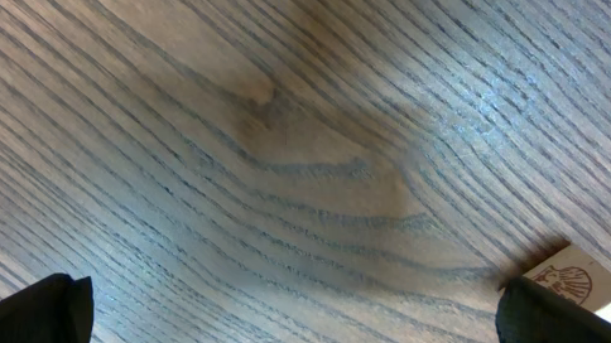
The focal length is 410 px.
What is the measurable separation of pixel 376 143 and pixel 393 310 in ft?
0.214

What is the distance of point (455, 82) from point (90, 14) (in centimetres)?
12.3

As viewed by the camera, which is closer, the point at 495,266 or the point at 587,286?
the point at 587,286

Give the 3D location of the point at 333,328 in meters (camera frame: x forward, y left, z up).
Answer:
(0.162, -0.011, -0.061)

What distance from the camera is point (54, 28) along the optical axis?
0.437 ft

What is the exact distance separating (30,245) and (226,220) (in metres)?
0.081

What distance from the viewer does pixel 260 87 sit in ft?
0.449

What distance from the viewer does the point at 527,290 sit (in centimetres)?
8.8

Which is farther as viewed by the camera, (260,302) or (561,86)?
(260,302)

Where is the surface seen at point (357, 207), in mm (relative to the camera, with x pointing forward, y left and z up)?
(147, -18, -13)

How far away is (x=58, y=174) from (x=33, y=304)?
0.086 m

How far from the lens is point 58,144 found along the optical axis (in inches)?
5.69

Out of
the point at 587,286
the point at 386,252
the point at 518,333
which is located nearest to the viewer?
the point at 518,333

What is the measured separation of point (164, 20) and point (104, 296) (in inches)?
4.35

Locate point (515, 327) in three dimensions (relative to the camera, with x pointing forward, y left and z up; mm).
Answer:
(91, -45, -33)

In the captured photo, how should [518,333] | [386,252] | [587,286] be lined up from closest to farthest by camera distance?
[518,333]
[587,286]
[386,252]

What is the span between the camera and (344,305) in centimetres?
15.9

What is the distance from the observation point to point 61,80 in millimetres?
138

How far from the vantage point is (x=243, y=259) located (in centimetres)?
15.5

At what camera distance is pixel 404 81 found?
0.443ft

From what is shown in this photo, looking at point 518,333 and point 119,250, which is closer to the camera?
point 518,333

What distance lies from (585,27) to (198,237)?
146 millimetres

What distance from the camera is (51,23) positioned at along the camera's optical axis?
5.22 inches
